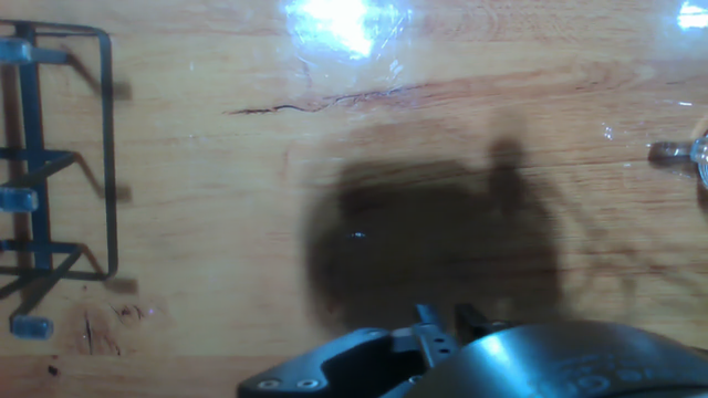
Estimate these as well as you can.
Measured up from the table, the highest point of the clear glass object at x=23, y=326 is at 14.8 cm.
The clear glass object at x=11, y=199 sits 26.7 cm from the camera.
